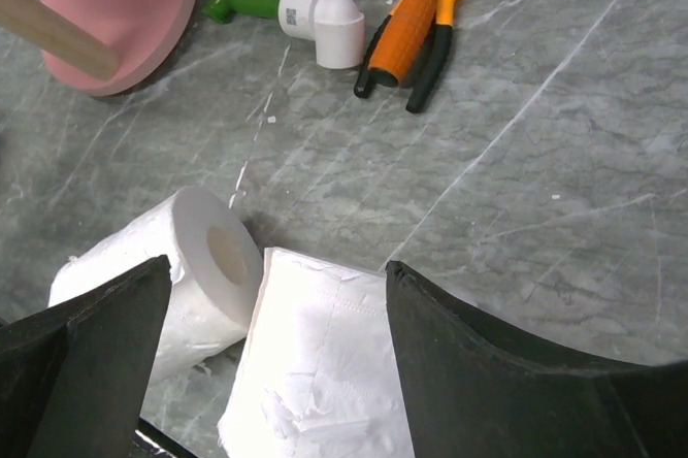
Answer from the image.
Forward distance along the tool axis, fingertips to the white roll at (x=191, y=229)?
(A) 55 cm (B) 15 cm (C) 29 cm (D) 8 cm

D

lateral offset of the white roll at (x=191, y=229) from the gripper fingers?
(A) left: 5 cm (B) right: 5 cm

A

